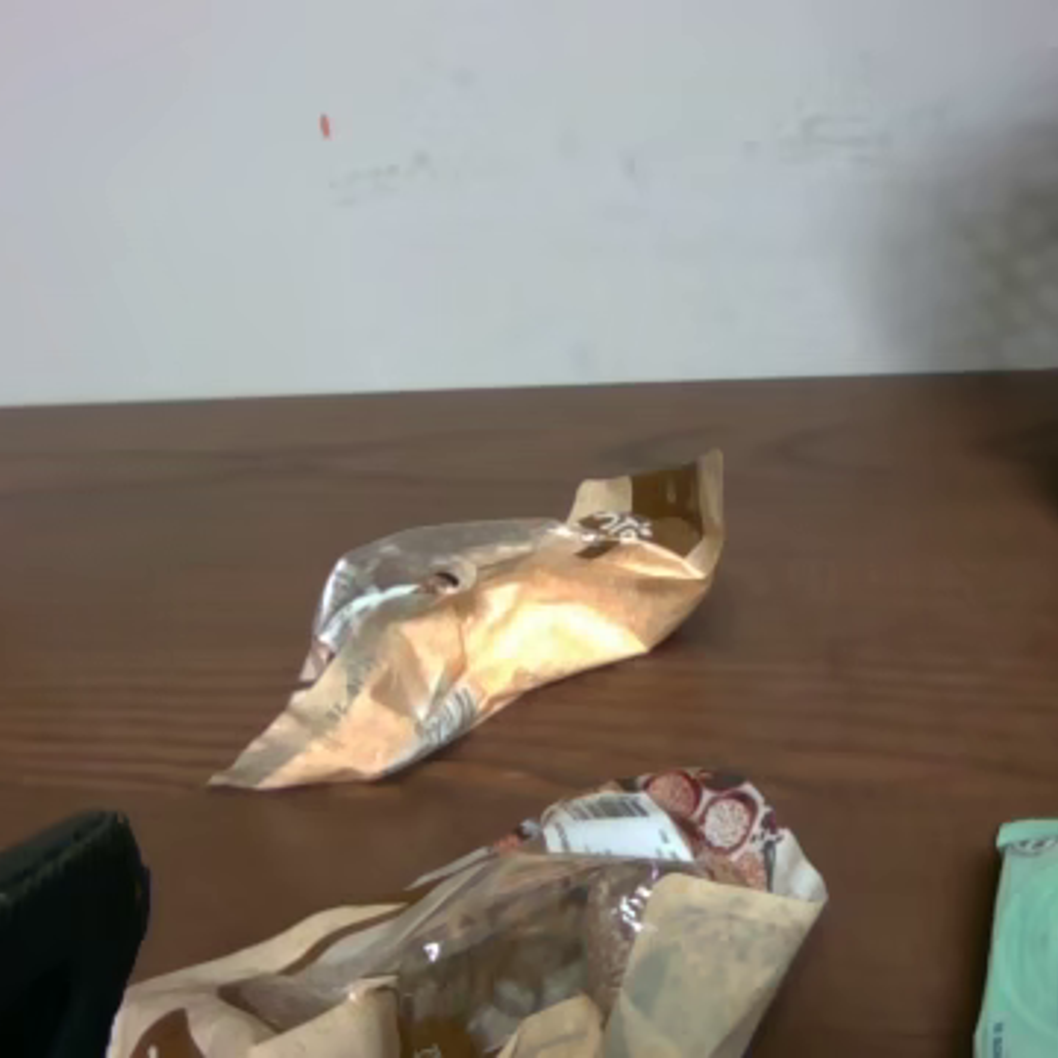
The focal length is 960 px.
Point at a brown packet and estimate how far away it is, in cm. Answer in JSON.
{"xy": [480, 606], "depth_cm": 35.8}
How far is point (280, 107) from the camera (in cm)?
55.1
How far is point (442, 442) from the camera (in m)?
0.565
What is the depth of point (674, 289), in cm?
59.1
